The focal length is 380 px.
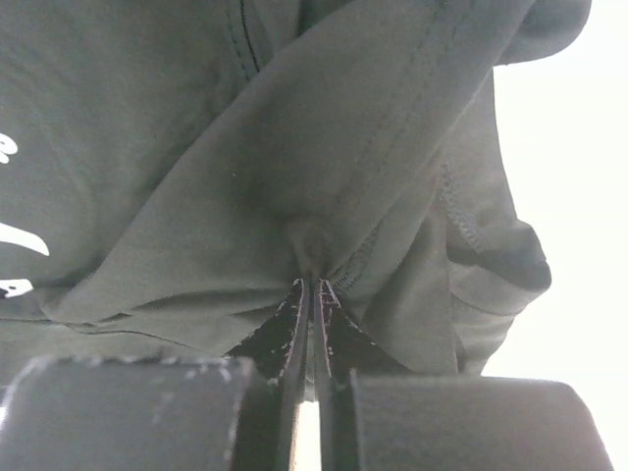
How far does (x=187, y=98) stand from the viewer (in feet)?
0.40

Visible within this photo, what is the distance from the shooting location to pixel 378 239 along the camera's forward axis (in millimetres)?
145

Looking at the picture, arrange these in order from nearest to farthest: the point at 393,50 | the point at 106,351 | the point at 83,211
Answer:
the point at 393,50, the point at 83,211, the point at 106,351

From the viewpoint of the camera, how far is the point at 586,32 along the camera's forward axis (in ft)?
0.42

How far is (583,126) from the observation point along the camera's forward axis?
0.15m

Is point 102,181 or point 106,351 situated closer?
point 102,181

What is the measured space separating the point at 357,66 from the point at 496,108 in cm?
6.6

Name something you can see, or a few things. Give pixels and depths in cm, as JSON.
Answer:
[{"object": "black t-shirt", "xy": [294, 147], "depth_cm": 13.3}]

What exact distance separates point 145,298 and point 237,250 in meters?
0.05

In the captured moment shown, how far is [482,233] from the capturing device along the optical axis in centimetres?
15.2

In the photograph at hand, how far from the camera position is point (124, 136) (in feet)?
0.42

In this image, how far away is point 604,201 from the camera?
6.59 inches

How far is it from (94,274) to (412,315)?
0.14 meters

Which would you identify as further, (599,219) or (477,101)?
(599,219)

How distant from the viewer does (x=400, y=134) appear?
0.12m

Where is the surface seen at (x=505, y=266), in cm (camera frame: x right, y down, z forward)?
(7.7, 0.4, 15.3)

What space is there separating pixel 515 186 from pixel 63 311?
0.21 metres

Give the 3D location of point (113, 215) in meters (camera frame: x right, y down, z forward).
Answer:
(-0.084, -0.016, 0.149)
